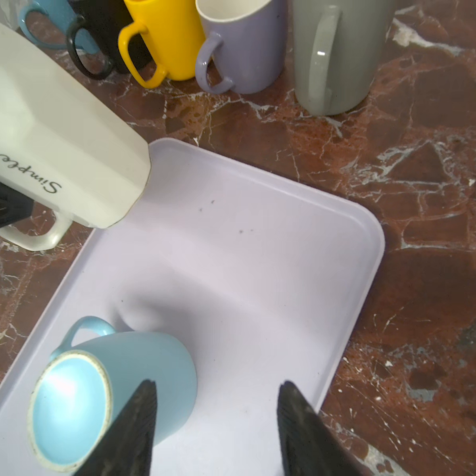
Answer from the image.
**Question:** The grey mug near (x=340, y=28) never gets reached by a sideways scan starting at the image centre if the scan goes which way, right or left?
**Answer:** left

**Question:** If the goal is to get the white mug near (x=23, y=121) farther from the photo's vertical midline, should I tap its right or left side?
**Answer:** right

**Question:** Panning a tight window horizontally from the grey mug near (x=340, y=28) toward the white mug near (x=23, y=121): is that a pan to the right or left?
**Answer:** left

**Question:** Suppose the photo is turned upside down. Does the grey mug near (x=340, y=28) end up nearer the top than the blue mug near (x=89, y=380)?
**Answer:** no

